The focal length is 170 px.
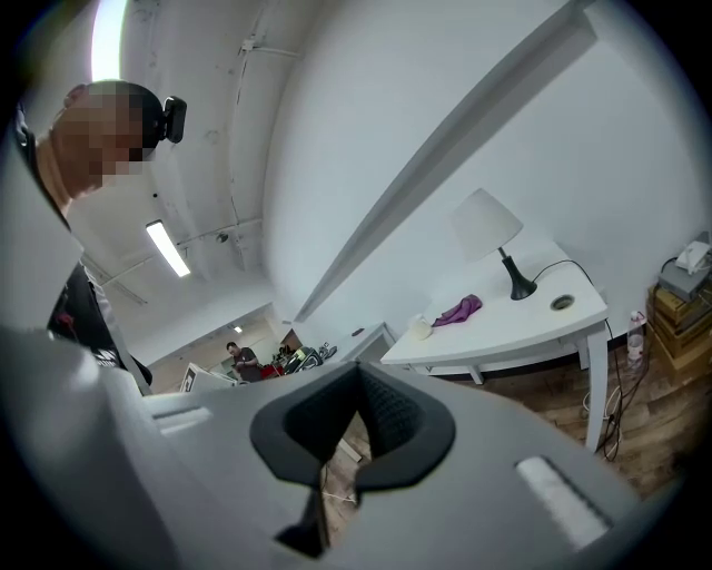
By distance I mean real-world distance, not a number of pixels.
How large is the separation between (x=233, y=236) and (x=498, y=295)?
11.276 ft

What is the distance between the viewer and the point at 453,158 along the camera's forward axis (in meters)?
0.656

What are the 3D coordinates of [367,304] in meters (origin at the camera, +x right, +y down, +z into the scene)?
(0.080, 0.231, 1.602)

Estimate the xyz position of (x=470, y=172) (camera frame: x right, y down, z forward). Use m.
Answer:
(0.528, -0.518, 0.633)

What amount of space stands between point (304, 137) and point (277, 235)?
1390mm

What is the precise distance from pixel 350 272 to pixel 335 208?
61.4 centimetres

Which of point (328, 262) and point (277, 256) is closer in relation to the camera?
point (328, 262)

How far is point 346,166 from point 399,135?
41.8 cm

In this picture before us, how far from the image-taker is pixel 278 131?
51.72 inches

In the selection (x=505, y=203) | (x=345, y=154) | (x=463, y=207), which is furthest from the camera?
(x=345, y=154)

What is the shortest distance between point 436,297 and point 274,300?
3352 millimetres

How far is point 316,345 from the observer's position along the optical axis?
3.370m

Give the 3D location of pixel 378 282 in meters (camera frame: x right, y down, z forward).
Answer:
(0.161, 0.014, 1.381)

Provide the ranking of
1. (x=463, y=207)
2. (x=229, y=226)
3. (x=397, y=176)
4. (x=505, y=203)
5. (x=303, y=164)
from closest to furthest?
(x=463, y=207), (x=505, y=203), (x=397, y=176), (x=303, y=164), (x=229, y=226)

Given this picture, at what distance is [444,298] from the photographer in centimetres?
95.8

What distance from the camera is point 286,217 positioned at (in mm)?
1800

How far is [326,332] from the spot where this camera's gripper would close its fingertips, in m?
2.709

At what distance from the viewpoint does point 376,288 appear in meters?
1.429

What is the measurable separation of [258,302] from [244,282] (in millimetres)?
557

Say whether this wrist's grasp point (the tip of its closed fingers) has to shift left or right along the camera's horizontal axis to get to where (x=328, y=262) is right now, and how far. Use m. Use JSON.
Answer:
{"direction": "left", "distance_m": 0.272}

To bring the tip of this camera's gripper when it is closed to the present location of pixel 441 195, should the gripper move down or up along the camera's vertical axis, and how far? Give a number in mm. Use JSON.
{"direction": "up", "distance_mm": 507}

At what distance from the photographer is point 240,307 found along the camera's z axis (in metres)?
2.999

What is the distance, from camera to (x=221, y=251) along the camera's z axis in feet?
8.421

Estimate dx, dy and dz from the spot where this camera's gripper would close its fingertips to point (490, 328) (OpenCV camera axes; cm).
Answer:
(38.8, 8.8, 30.1)

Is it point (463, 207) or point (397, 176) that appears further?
point (397, 176)

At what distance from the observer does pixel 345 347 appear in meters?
1.514

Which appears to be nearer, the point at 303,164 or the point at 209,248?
the point at 303,164
